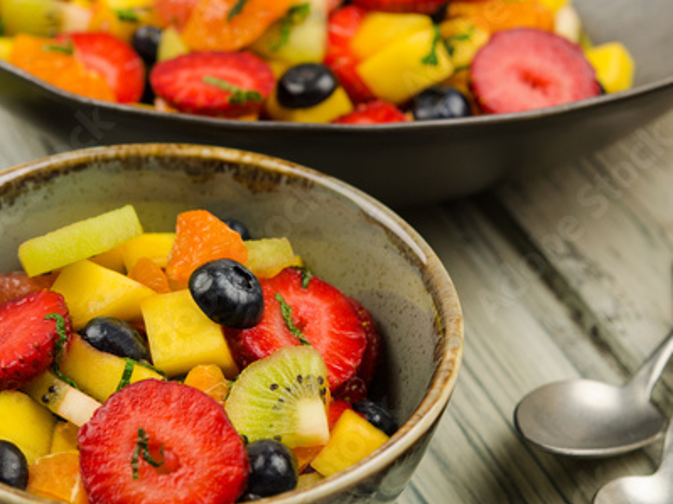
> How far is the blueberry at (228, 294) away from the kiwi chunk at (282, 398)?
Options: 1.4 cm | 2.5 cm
2.5 cm
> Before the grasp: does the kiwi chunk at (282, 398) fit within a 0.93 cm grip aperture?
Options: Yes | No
No
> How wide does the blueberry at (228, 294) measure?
1.7 cm
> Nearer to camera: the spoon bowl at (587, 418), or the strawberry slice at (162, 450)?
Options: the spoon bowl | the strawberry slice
the strawberry slice
